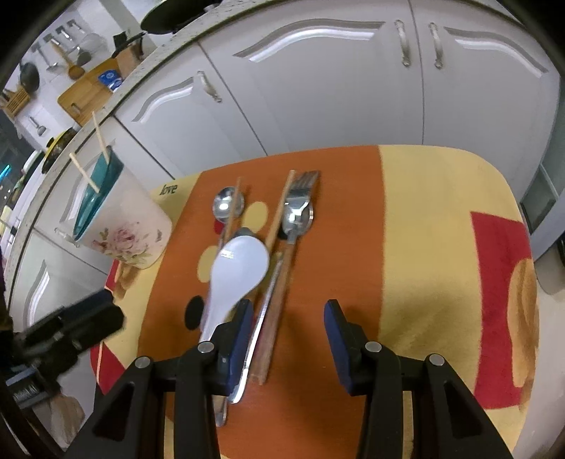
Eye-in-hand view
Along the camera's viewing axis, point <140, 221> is 22.0 centimeters out.
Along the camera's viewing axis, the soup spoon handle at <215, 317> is 15.9 centimeters out.
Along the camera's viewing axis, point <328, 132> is 48.8 centimeters out.
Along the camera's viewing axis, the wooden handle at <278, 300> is 16.8 centimeters out.
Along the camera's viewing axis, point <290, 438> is 11.5 centimeters out.
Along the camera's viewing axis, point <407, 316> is 13.0 centimeters out.
